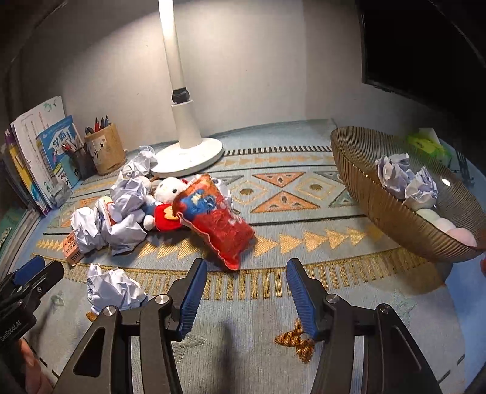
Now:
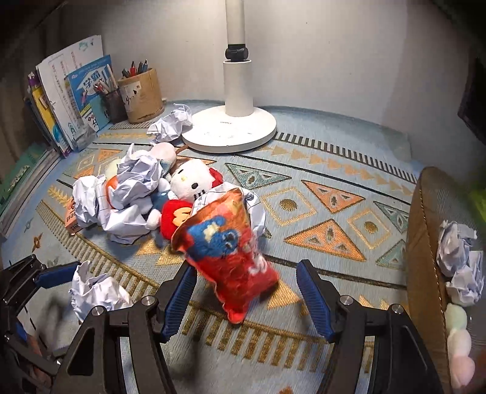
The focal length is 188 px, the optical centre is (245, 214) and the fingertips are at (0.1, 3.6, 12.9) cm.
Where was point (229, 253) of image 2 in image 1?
[211, 209]
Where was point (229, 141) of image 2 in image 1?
[189, 165]
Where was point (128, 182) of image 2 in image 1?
[124, 196]
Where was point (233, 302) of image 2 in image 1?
[225, 252]
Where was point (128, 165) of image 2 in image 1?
[120, 186]
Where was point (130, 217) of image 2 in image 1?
[130, 223]
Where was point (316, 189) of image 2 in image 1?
[264, 177]
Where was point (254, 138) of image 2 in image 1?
[208, 157]
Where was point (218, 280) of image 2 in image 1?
[209, 232]
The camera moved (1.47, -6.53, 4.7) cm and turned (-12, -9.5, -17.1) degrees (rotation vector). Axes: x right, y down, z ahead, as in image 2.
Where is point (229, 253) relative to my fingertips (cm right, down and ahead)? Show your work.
Match in image 1: (211, 209)
Lens distortion: small
Corrected for the turn = (211, 209) rotated by (12, 9.5, 17.1) degrees = (251, 164)
Parallax in y = 164 − 253 = -89 px
Pixels from centre = 164 − 214 = -50 px
Depth = (focal length × move down − pixels from centre × move ahead) / parallax = (188 × (-6.53) − (-50) × 4.7) / (-89) = (-1227.64 − (-235)) / (-89) = -992.64 / (-89) = 11.2 cm
Right of the camera = (x − centre x) × depth / focal length = (229 − 245) × 11.2 / 188 = -1.0 cm
Down from the camera = (y − centre y) × depth / focal length = (253 − 214) × 11.2 / 188 = 2.3 cm
From the fingertips = (right, down, depth) − fingertips = (-1.0, 2.3, 11.2) − (0.1, 3.6, 12.9) = (-1.1, -1.3, -1.7) cm
Would the fingertips close on that exact spot? maybe
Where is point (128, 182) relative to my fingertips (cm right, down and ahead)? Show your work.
Match in image 1: (124, 196)
Lens distortion: too large to triangulate
Depth by eye ≈ 14.1 cm
Right of the camera ≈ -10.3 cm
Down from the camera ≈ -2.8 cm
From the fingertips = (right, down, depth) − fingertips = (-10.3, -2.8, 14.1) − (0.1, 3.6, 12.9) = (-10.4, -6.4, 1.2) cm
Would the fingertips close on that exact spot? no
